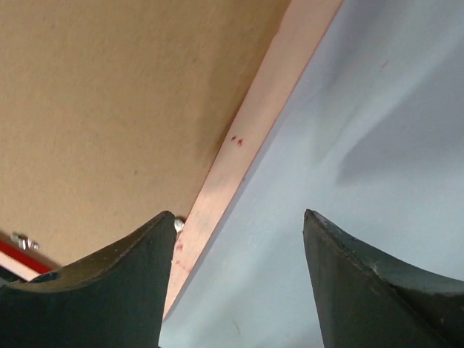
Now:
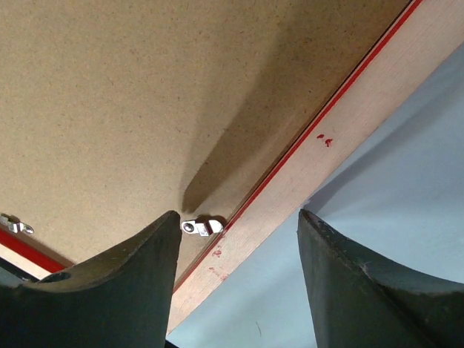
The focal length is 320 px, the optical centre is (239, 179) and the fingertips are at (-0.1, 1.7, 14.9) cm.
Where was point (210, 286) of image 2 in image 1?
[180, 280]
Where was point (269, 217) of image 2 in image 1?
[212, 210]
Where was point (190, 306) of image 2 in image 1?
[167, 302]
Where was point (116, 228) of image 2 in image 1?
[102, 237]
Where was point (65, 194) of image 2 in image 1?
[61, 210]
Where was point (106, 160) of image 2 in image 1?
[89, 177]
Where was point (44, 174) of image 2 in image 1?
[44, 194]
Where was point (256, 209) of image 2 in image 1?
[202, 204]
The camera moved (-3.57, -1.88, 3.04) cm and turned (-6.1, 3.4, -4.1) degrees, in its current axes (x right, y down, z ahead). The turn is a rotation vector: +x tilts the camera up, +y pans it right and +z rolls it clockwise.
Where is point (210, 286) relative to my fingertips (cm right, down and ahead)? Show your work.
Match in image 1: (180, 280)
Lens distortion: small
Corrected for the turn = (180, 280) rotated by (6.1, -3.4, 4.1) degrees = (156, 240)
Shift in x = 156 - 210 = -54 px
Pixels from centre = 156 - 239 = -83 px
Depth = (focal length * move right - pixels from centre * move ahead) / shift = (320 * (-3.57) - (-83) * 3.04) / (-54) = (-1142.4 - (-252.32)) / (-54) = -890.08 / (-54) = 16.5 cm
Right of the camera = (x - centre x) * depth / focal length = (210 - 239) * 16.5 / 320 = -1.5 cm
Down from the camera = (y - centre y) * depth / focal length = (286 - 179) * 16.5 / 320 = 5.5 cm
Offset = (right, down, depth) - fingertips = (-1.5, 5.5, 16.5) - (-0.1, 1.7, 14.9) = (-1.4, 3.8, 1.6) cm
Between the fingers? no
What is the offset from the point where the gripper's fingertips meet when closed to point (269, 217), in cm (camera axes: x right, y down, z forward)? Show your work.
Match in image 1: (212, 210)
Lens distortion: small
Corrected for the turn = (212, 210) rotated by (6.1, -3.4, 4.1) degrees = (192, 173)
Shift in x = 192 - 269 = -77 px
Pixels from centre = 192 - 239 = -47 px
Depth = (focal length * move right - pixels from centre * move ahead) / shift = (320 * (-3.57) - (-47) * 3.04) / (-77) = (-1142.4 - (-142.88)) / (-77) = -999.52 / (-77) = 13.0 cm
Right of the camera = (x - centre x) * depth / focal length = (269 - 239) * 13.0 / 320 = 1.2 cm
Down from the camera = (y - centre y) * depth / focal length = (217 - 179) * 13.0 / 320 = 1.5 cm
Offset = (right, down, depth) - fingertips = (1.2, 1.5, 13.0) - (-0.1, 1.7, 14.9) = (1.3, -0.2, -1.9) cm
Between the fingers? maybe
